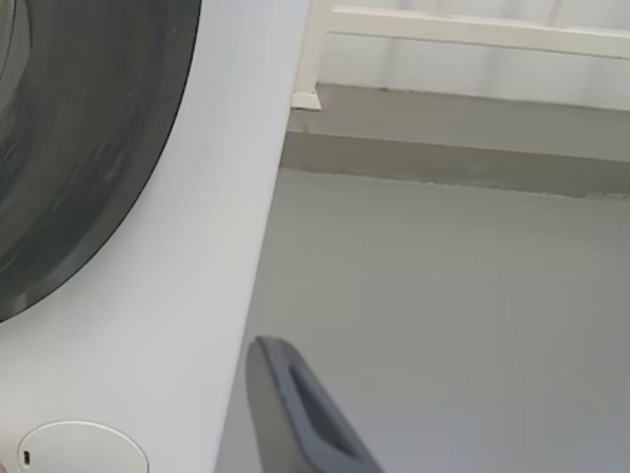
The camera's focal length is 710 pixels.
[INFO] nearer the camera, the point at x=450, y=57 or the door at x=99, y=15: the door at x=99, y=15
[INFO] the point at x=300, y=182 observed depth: 113.1 centimetres
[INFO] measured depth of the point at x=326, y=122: 115.1 centimetres
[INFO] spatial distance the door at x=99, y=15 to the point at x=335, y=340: 57.8 centimetres
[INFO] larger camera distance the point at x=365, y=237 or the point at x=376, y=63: the point at x=376, y=63
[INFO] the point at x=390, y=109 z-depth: 123.3 centimetres
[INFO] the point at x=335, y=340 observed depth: 83.2 centimetres
